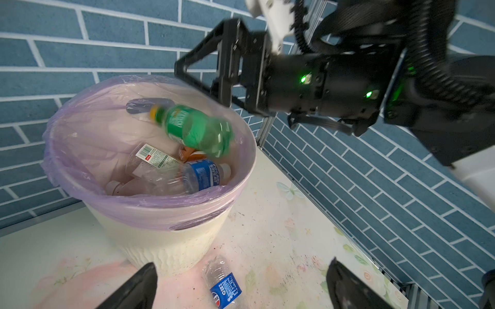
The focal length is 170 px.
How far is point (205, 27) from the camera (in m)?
0.376
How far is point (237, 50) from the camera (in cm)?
15.7
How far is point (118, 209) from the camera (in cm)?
16.4
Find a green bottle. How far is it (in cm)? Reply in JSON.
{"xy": [183, 125], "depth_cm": 26.7}
